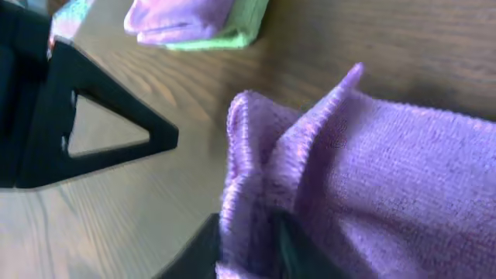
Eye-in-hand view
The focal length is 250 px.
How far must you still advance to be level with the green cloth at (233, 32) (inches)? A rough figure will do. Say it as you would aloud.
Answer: Seven inches.
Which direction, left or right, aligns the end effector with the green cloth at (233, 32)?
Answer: Left.
